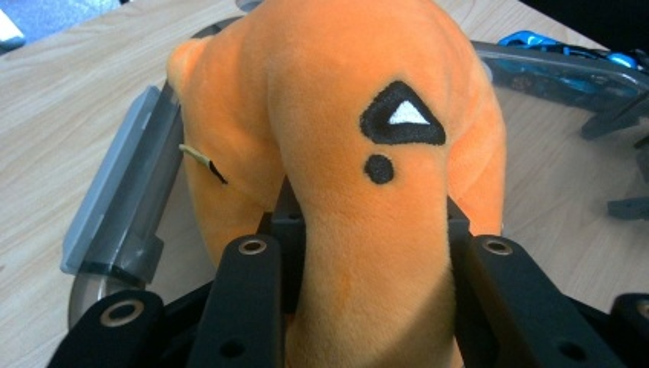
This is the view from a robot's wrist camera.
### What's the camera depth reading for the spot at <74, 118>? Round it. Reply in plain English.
Its depth is about 28 centimetres.

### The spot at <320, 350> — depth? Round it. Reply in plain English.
7 centimetres, roughly.

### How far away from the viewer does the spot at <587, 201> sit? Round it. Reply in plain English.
The camera is 28 centimetres from the spot at <587, 201>.

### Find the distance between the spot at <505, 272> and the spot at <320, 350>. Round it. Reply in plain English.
Best guess: 4 centimetres.

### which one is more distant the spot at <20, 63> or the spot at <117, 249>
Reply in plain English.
The spot at <20, 63> is the more distant one.

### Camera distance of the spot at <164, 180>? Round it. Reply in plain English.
The depth is 12 centimetres.

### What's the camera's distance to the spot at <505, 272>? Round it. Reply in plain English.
I'd say 7 centimetres.

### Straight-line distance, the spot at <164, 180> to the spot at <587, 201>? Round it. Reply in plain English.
roughly 32 centimetres

